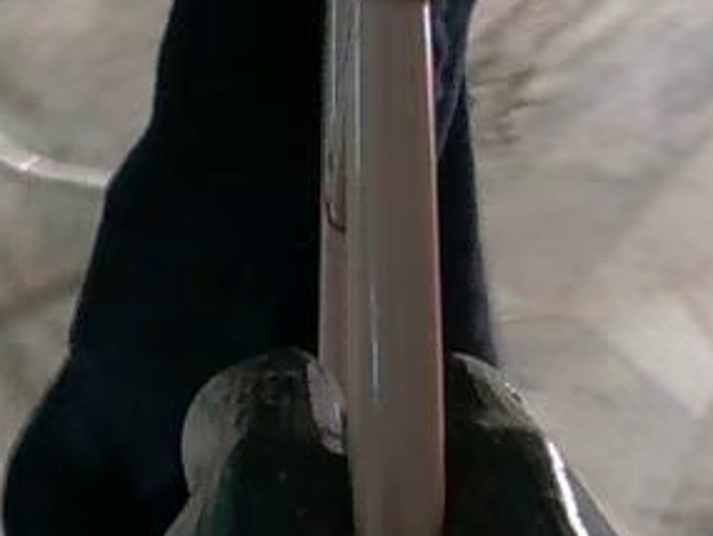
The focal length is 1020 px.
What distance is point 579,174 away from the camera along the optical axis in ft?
3.734

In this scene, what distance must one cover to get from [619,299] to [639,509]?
0.232m

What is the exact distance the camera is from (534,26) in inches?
51.75

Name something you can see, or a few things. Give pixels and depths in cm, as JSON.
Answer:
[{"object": "bar", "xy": [384, 156], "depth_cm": 7.4}]

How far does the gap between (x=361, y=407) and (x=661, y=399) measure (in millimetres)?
930

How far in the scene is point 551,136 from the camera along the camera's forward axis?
117.8 centimetres

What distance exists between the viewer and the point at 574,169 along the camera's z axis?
1144mm

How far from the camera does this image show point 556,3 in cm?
134.6

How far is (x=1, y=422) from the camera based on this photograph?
0.913 m

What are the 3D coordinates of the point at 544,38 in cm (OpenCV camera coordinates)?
(22.8, -27.8, 129.6)

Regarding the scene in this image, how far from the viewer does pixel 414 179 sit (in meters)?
0.074

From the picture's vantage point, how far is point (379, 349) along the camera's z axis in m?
0.069

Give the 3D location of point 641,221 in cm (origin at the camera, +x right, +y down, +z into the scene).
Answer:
(29.7, -4.6, 109.1)
